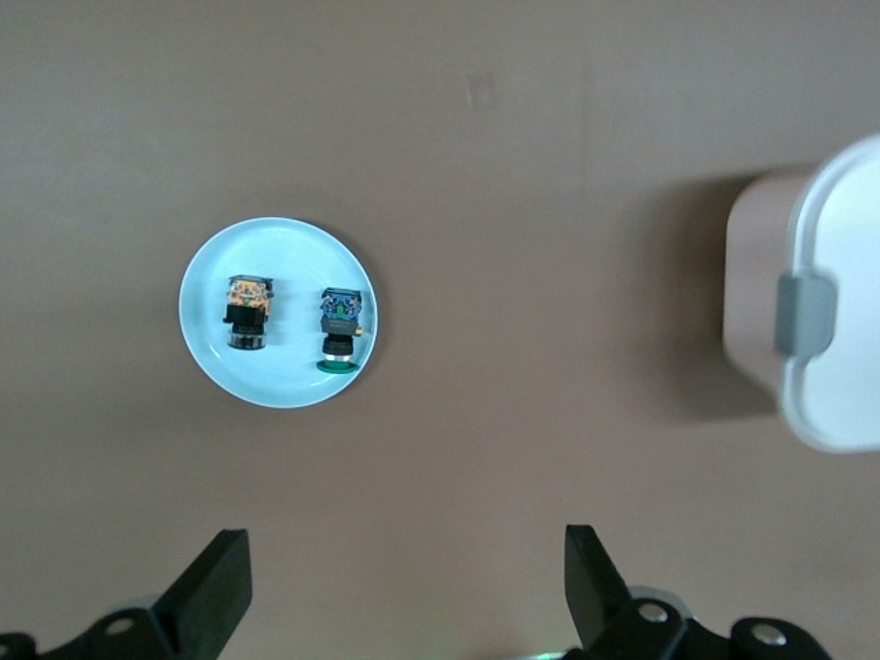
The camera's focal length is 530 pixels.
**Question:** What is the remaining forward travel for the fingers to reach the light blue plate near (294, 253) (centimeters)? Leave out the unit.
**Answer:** 34.9

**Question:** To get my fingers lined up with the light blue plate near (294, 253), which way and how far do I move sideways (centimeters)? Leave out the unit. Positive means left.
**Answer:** 13.2

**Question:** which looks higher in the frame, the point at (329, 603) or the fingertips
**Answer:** the fingertips

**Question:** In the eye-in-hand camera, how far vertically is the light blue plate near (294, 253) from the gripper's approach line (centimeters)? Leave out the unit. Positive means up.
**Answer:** 11.0

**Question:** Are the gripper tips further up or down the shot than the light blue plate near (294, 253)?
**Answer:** down

